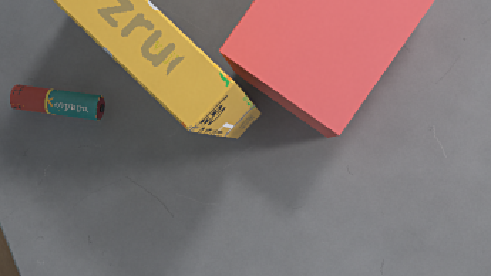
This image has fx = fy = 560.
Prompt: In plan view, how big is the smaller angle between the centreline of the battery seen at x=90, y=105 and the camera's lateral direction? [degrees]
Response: 8

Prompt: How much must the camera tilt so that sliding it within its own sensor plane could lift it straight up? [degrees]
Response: 85

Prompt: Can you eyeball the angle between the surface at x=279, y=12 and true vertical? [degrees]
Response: 90

